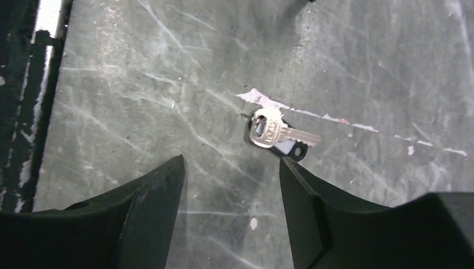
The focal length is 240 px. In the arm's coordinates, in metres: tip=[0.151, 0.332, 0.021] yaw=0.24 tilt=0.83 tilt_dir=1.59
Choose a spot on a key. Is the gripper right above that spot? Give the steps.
Key: pixel (270, 131)
Going straight down, the gripper lands at: (228, 160)
Offset right in the image ≈ 0.029 m
Offset up in the image ≈ 0.020 m
Image right, in the arm's axes = (cos(yaw), sin(yaw)) = (cos(0.24), sin(0.24)) = (0.971, 0.238)
Image up, in the arm's axes = (-sin(yaw), cos(yaw)) = (-0.238, 0.971)
Move = offset right × image right + offset up × image up = 0.029 × (0.971, 0.238) + 0.020 × (-0.238, 0.971) = (0.023, 0.026) m
Goal = tip + move = (0.151, 0.332) + (0.023, 0.026) = (0.174, 0.358) m
Length of the move = √(0.023² + 0.026²) = 0.035 m
Lined up (within 0.02 m)? 0.035 ≥ 0.02, so no
